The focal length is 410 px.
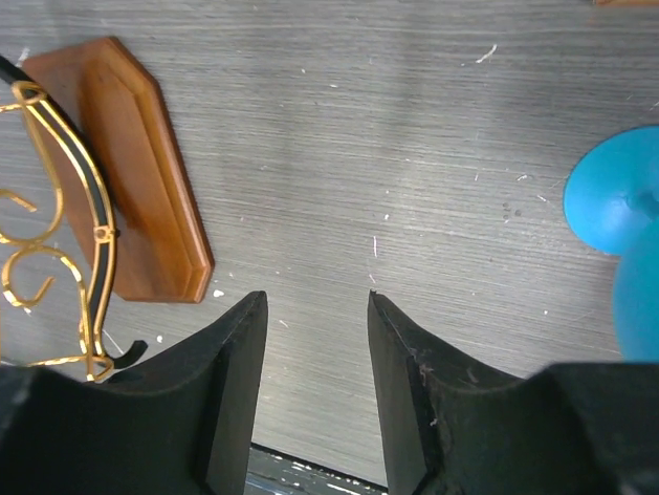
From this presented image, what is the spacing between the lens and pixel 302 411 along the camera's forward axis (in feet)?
1.305

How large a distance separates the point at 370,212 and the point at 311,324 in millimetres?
116

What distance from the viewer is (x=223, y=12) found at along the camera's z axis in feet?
0.835

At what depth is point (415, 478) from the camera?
0.259ft

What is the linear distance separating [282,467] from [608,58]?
0.457 m

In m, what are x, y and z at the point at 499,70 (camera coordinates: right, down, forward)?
(0.092, -0.096, 0.225)

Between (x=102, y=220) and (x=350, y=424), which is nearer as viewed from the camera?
(x=102, y=220)

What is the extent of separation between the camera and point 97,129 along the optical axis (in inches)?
12.02

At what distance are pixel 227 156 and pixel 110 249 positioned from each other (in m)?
0.121

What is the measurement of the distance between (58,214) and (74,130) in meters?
0.103

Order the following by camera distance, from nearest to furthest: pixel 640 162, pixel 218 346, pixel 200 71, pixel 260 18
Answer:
pixel 218 346, pixel 640 162, pixel 260 18, pixel 200 71

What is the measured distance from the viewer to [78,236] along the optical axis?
36.5 cm

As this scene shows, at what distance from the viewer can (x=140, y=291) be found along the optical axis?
1.222 ft

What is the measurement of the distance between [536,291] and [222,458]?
248mm

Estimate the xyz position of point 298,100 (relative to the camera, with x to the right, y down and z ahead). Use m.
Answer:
(-0.020, -0.095, 0.265)

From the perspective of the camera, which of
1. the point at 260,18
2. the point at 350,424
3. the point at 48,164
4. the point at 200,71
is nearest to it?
the point at 260,18

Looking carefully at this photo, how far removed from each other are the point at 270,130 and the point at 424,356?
22.7 cm

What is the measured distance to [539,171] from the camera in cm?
24.1

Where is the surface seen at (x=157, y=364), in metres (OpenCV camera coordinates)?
(-0.034, 0.023, 0.081)

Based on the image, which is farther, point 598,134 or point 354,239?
point 354,239

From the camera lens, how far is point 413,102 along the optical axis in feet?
0.804

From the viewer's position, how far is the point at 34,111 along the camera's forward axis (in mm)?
281

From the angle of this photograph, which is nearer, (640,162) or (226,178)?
(640,162)
